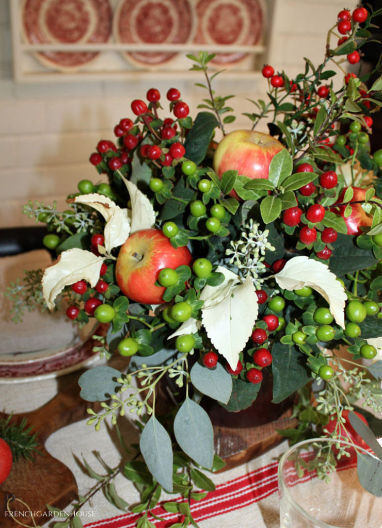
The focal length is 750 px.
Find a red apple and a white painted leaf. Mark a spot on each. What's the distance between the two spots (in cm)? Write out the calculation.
Red apple: at (147, 264), depth ≈ 72.4 cm
White painted leaf: at (231, 320), depth ≈ 67.4 cm
Offset in the image plane ≈ 9.4 cm
Depth offset = 72.4 - 67.4 = 5.0 cm
Straight-line distance = sqrt(offset in the image plane^2 + depth offset^2) = sqrt(9.4^2 + 5.0^2) = 10.6 cm
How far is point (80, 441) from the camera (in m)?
0.87
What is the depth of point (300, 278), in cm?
68.6
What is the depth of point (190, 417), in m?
0.71
